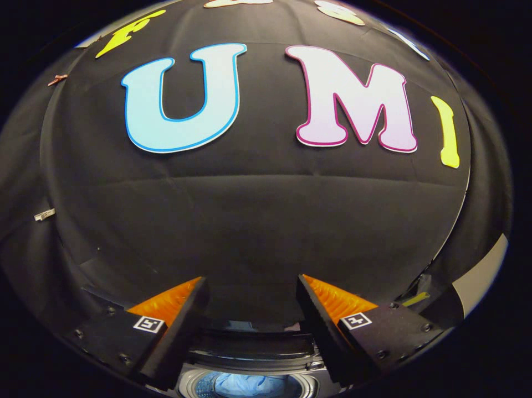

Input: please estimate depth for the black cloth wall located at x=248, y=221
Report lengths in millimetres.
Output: 406 mm
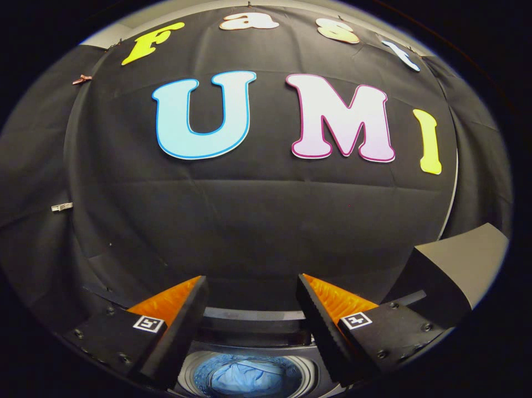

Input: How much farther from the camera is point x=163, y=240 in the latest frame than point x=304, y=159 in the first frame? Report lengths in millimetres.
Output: 151 mm
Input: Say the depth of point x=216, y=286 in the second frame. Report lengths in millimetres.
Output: 567 mm
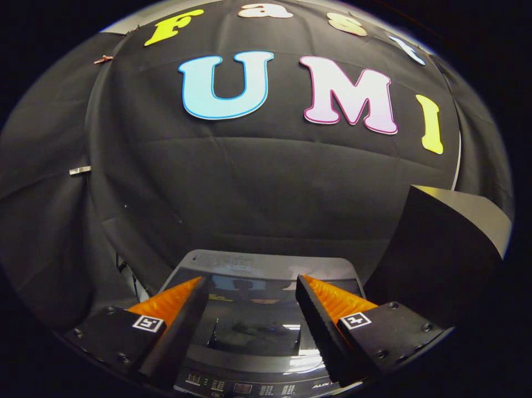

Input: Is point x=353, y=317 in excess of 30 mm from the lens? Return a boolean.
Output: true
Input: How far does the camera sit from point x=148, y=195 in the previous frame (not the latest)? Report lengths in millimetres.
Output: 478 mm
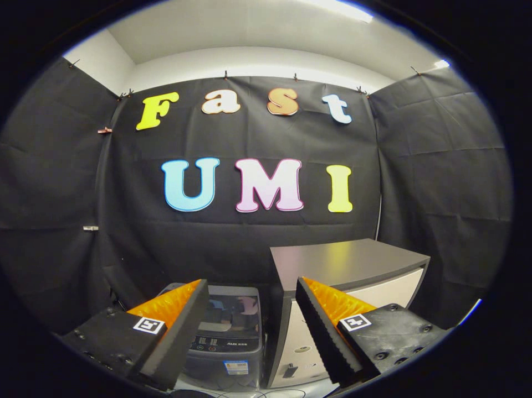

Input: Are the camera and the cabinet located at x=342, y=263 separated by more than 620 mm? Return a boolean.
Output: false
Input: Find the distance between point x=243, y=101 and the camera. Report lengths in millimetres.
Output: 966 mm
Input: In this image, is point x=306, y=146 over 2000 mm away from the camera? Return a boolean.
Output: false
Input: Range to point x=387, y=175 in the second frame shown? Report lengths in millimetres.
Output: 495 mm
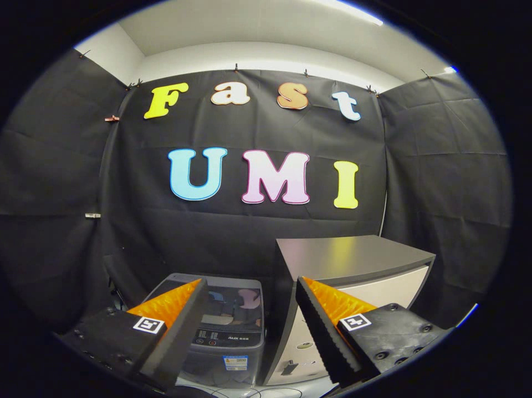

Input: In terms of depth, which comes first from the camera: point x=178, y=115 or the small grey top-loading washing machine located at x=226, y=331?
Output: the small grey top-loading washing machine located at x=226, y=331
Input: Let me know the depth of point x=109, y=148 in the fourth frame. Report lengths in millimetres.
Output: 847 mm
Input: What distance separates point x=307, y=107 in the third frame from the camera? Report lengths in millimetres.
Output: 486 mm
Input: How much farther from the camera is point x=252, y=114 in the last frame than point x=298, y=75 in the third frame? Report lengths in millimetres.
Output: 497 mm
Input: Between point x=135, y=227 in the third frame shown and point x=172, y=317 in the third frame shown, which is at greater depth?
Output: point x=135, y=227 in the third frame shown
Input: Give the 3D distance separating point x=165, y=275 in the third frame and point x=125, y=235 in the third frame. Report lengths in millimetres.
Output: 317 mm
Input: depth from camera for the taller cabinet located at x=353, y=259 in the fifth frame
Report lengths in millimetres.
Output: 352 mm
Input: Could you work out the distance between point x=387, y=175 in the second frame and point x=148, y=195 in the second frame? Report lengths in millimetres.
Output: 763 mm
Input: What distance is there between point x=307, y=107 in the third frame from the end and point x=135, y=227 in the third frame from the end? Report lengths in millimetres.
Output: 897 mm
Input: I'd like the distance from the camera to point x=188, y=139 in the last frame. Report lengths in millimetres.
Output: 895 mm
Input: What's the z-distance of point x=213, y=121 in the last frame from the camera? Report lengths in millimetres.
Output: 915 mm
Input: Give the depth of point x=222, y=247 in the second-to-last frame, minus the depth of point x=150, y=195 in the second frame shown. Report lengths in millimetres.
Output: 412 mm
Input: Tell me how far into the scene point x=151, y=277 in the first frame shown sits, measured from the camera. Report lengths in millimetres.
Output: 482 mm
